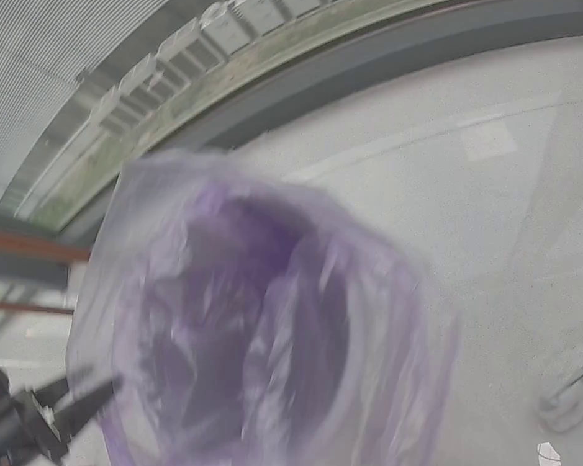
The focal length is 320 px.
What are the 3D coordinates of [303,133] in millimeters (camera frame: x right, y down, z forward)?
(19, -174, 580)

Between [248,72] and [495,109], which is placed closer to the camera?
[495,109]

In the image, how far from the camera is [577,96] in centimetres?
36.2

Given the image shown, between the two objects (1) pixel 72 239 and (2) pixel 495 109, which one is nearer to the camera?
(2) pixel 495 109

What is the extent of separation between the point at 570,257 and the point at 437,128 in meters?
0.261

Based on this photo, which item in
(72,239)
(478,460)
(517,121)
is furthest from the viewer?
(72,239)

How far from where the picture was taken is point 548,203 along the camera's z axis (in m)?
0.340

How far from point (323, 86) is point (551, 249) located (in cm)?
42.7

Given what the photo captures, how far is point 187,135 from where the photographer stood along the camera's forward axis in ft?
2.184

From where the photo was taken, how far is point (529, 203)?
1.157 ft

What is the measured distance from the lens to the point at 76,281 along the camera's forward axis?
88.6cm

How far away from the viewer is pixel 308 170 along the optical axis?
546 millimetres

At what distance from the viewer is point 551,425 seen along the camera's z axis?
0.791 feet

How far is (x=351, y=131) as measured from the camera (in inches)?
20.92

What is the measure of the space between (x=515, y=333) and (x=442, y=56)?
0.441m

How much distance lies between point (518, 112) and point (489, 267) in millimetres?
241

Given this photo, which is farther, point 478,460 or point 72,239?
point 72,239

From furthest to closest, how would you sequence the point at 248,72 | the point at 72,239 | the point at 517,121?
the point at 72,239 → the point at 248,72 → the point at 517,121

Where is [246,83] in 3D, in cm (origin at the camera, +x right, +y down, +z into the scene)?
(-8.7, -27.7, 60.3)

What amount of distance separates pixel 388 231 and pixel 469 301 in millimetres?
147

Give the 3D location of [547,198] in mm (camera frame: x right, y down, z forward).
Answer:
(318, -65, 342)

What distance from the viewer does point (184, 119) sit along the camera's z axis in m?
0.660

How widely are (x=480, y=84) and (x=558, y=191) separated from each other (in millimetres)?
210
